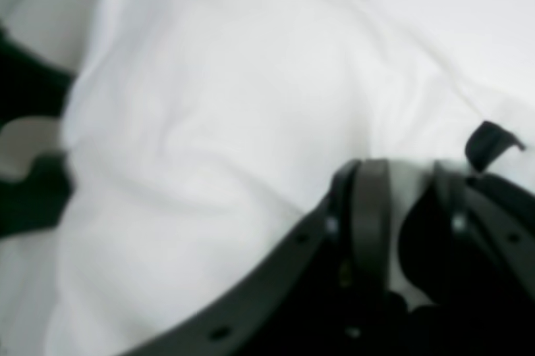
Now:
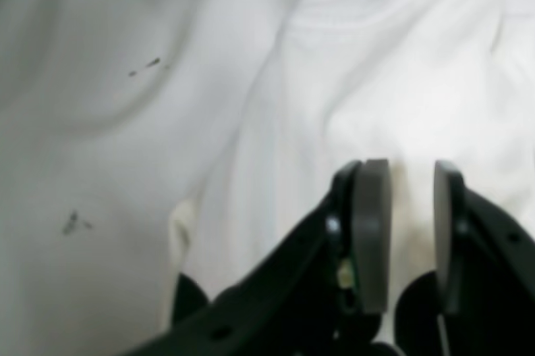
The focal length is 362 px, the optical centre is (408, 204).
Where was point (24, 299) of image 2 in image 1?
out of view
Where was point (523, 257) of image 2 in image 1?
on the gripper
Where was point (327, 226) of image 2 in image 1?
on the gripper
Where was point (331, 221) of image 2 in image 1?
on the gripper
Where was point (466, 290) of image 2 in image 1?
on the gripper
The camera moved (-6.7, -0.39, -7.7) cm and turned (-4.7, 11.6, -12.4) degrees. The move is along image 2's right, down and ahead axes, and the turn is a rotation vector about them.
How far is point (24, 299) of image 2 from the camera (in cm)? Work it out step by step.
Match in image 1: out of view, so can't triangulate
Depth ~ 19.5 cm
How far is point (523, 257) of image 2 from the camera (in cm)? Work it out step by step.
Match in image 1: it moves with the camera, so can't triangulate
Depth ~ 7.7 cm
